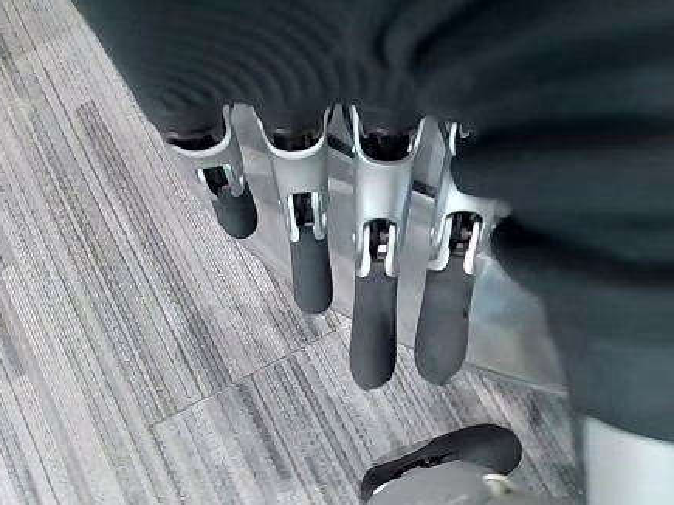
In camera coordinates, the point at [507, 133] has a depth of 0.072 m.
Measured from the camera, the point at [228, 81] is 0.092 m away.
Looking through the camera, the point at [87, 477] is about 0.524 m away.
Measured in 3D, the distance from the point at [220, 347] to the point at [507, 133] is 0.531 m.
The camera sees the point at [220, 347] at a depth of 0.562 m.
Of the point at [265, 87] and the point at [643, 302], the one farther from the camera is the point at [265, 87].
